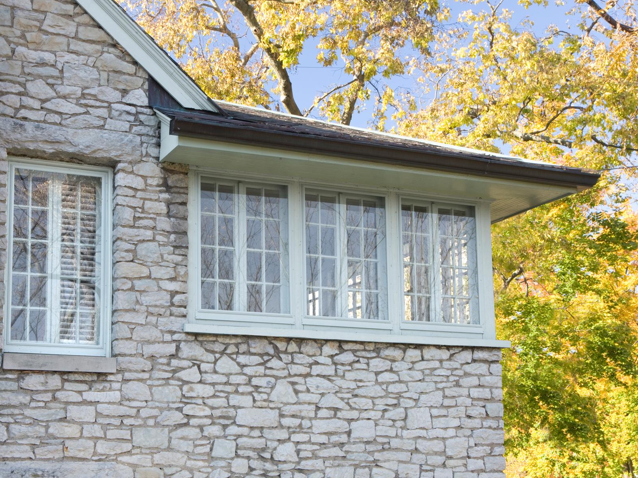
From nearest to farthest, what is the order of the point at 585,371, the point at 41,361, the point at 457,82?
the point at 41,361
the point at 585,371
the point at 457,82

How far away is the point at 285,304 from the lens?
8141 millimetres

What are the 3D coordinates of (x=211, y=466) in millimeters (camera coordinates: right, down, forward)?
(-957, 2026, 7395)

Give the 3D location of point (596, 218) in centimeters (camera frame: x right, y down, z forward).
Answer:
(534, -40, 1600)

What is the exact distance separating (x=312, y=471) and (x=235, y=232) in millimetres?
2379

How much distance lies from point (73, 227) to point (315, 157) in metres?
2.29

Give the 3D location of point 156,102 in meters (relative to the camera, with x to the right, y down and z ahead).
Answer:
(-1.54, -1.29, 7.87)

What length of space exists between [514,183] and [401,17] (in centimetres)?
1100

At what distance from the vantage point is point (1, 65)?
24.0 feet

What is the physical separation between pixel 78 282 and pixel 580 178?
5146 millimetres

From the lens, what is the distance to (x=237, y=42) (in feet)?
67.0

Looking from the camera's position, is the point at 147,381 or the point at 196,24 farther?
the point at 196,24

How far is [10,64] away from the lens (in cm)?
736

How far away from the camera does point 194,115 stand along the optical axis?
24.9 ft

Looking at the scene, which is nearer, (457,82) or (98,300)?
(98,300)

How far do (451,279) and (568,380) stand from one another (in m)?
7.18

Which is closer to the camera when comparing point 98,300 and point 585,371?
point 98,300

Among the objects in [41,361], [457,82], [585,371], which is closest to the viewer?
[41,361]

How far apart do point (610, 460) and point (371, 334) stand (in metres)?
12.8

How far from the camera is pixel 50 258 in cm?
734

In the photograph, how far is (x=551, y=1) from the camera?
18626 mm

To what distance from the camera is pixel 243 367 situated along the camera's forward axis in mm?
7707

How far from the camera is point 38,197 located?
7385 mm
